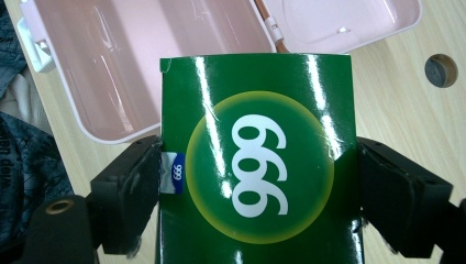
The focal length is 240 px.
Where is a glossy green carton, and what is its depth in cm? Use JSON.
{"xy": [259, 173], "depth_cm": 8.4}
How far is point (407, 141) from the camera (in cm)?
32.4
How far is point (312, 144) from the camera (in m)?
0.084
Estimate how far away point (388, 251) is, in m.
0.307
